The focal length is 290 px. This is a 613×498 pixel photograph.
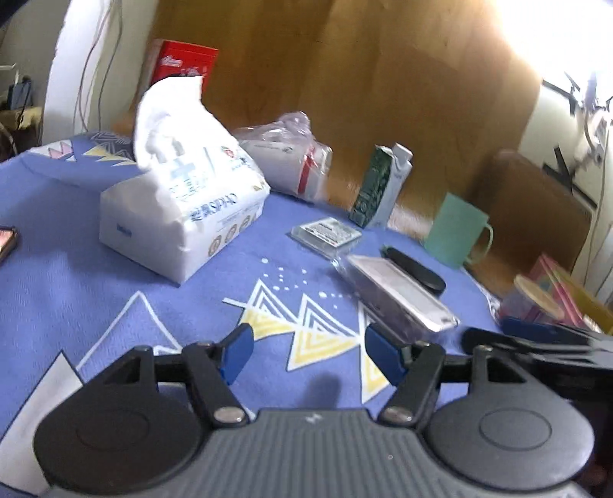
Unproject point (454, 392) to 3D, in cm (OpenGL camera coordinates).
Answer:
(9.8, -9.3, -16.3)

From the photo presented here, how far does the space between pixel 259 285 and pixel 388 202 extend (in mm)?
259

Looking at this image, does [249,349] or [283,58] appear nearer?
[249,349]

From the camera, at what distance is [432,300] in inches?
9.01

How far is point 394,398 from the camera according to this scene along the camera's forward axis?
2.52 inches

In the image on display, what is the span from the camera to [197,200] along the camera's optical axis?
16.8 cm

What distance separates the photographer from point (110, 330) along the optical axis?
4.74 inches

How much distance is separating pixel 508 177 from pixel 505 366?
1.591ft

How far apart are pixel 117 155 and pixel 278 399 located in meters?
0.406

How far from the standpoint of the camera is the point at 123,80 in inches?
15.95

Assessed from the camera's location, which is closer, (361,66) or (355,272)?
(355,272)

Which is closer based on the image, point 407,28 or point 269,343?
point 269,343

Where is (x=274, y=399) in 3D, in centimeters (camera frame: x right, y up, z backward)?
(-2.0, -7.2, -12.9)

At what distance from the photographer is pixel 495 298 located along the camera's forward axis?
0.334 meters

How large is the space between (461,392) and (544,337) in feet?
0.319

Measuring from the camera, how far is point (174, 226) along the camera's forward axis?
0.152 meters

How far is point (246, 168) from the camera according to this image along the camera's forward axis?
0.242 m

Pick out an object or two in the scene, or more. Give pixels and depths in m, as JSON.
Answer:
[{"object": "tissue pack", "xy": [180, 215], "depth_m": 0.153}, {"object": "blue cloth", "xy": [77, 268], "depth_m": 0.141}]
